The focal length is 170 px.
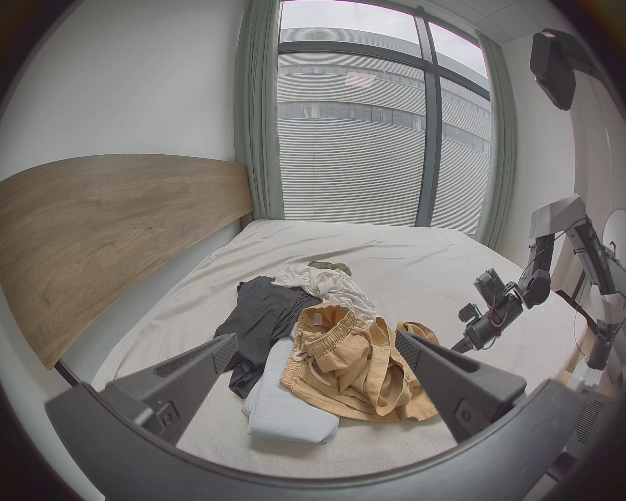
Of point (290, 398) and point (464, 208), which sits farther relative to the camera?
point (464, 208)

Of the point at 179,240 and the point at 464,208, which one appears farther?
the point at 464,208

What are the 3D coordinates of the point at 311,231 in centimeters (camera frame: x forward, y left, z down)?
(115.9, 1.0, -13.7)

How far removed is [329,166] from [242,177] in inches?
28.90

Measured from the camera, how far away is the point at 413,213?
4.987ft

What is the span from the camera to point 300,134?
128.5 centimetres

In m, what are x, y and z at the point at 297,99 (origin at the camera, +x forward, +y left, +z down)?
(1.159, 0.128, -1.305)

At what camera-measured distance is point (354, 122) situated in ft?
4.026

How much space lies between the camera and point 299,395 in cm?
23.8

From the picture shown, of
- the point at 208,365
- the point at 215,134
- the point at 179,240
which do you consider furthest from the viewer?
the point at 215,134

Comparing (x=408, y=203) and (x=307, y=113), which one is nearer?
(x=307, y=113)

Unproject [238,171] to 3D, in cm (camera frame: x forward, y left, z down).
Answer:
(111.8, 54.4, -58.6)

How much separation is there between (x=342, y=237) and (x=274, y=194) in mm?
693

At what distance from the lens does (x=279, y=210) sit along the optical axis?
1.412 metres

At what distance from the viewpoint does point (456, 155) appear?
1.167m

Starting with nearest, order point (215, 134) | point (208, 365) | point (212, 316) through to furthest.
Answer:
1. point (208, 365)
2. point (212, 316)
3. point (215, 134)

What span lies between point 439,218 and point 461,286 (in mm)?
1178

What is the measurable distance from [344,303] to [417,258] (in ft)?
1.892

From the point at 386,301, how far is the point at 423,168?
1508 mm

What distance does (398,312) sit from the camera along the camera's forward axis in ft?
1.522

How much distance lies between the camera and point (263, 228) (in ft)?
3.906

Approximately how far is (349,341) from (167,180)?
78.5 cm

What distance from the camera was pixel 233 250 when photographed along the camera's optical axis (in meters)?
0.800
